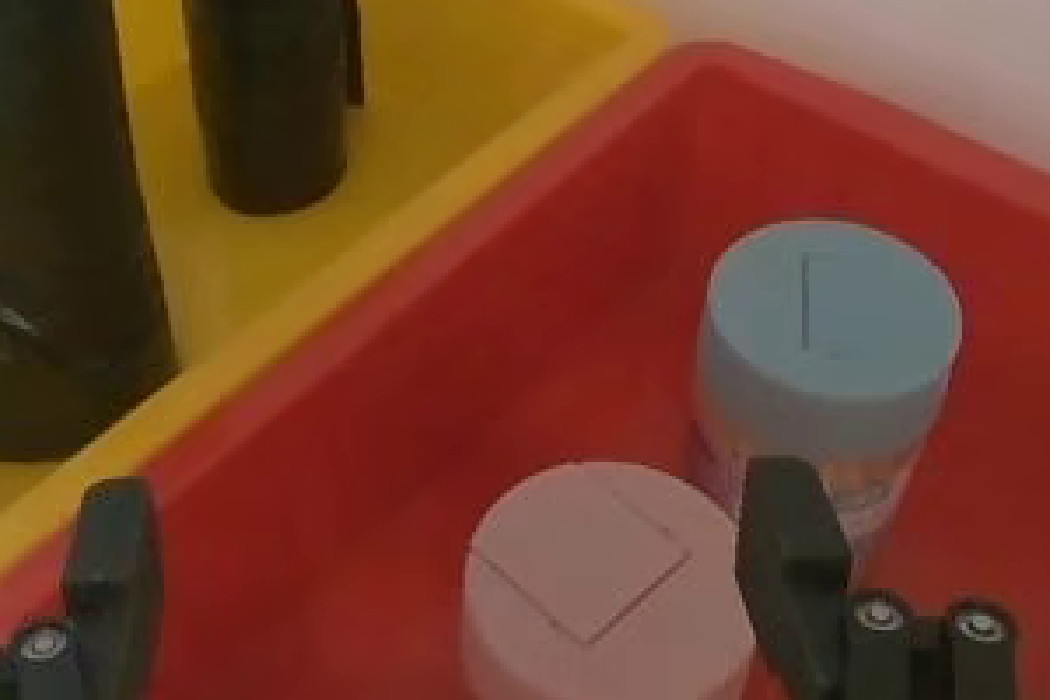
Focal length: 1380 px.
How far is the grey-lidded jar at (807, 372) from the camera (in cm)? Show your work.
Actual size ≈ 4.7 cm
Edge pixels: (700, 329), (930, 423)
Apparent size = √((930 - 700)² + (423 - 329)²) = 248 px
Depth = focal length × actual size / apparent size = 1380 × 4.7 / 248 = 26.2 cm
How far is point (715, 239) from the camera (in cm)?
37.1
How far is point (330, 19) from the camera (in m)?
0.380
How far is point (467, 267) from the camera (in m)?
0.304
